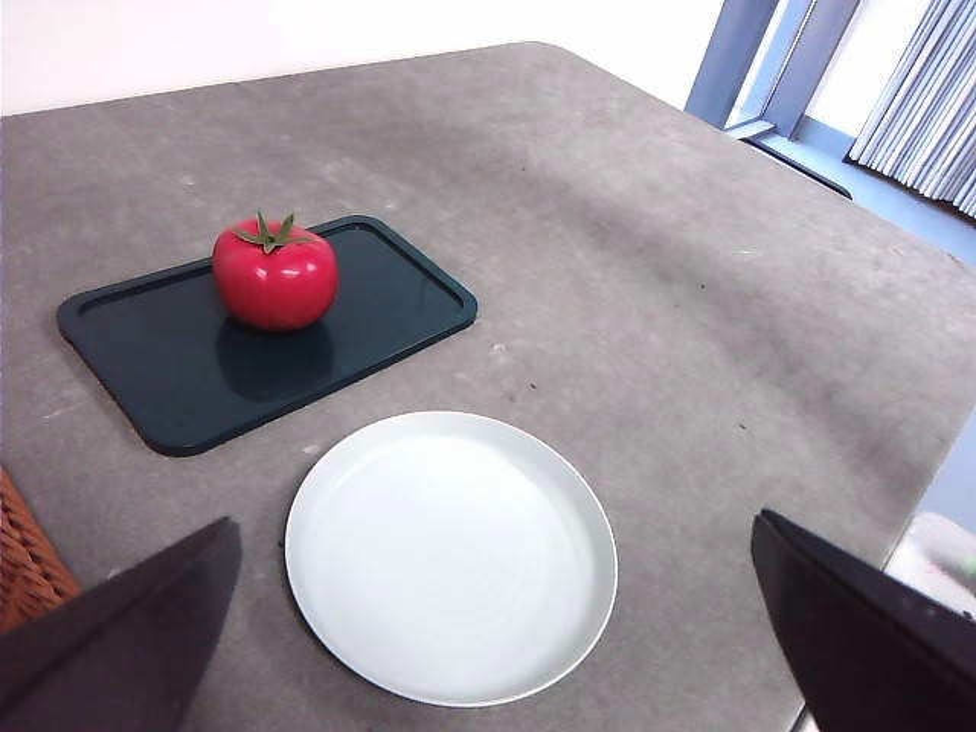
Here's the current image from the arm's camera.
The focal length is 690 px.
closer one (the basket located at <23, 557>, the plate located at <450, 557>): The basket.
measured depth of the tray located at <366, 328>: 53 cm.
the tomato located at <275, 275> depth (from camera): 46 cm.
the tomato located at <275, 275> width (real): 8 cm.
